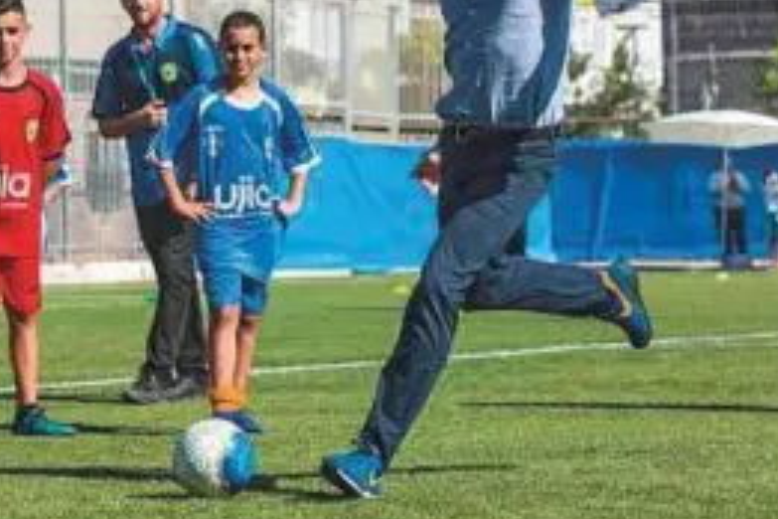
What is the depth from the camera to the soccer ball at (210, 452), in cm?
1232.0
